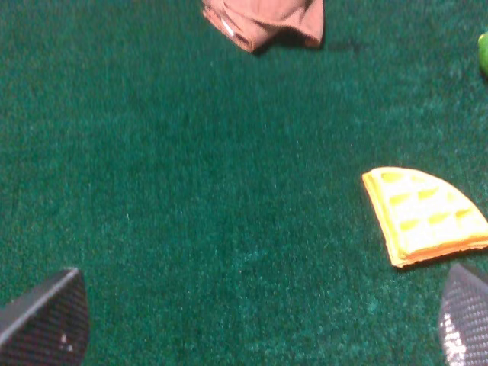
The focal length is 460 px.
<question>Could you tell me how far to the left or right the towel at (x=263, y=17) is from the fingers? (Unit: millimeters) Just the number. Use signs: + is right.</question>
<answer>+14</answer>
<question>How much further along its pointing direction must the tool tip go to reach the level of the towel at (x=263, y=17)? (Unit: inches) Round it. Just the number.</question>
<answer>15</answer>
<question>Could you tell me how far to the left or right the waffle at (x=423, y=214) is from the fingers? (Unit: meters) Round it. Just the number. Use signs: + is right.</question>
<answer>+0.14</answer>
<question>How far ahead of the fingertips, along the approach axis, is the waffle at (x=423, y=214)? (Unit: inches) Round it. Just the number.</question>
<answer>9</answer>
